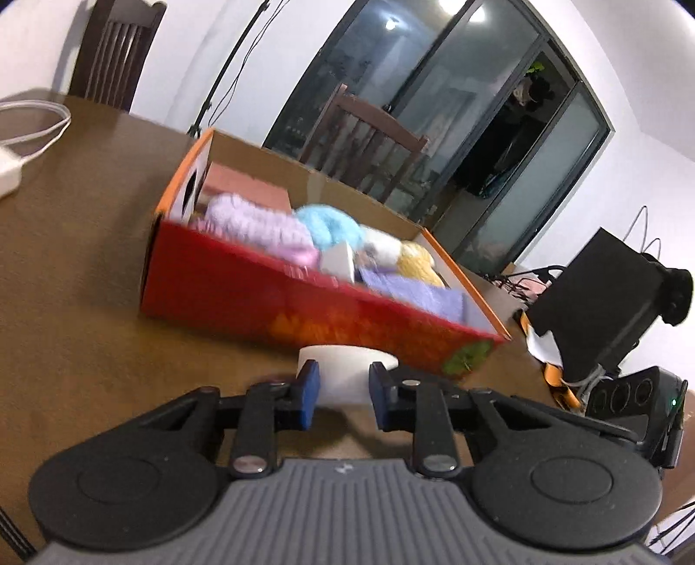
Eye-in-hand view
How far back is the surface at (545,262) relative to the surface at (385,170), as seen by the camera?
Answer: About 0.45 m.
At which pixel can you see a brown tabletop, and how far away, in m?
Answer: (78,313), 0.14 m
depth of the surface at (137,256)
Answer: About 0.21 m.
